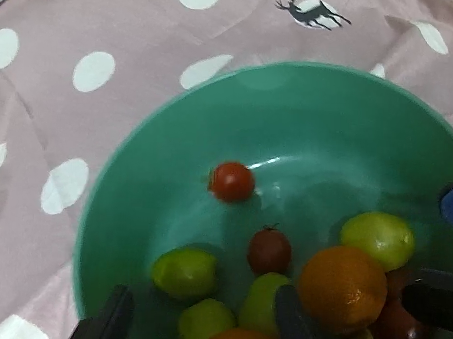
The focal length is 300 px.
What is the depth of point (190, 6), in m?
0.376
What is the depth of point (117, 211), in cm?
17.3
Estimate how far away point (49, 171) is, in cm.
31.7
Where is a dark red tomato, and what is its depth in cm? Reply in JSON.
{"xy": [231, 181], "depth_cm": 19.8}
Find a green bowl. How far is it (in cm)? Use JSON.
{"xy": [335, 143], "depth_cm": 19.3}
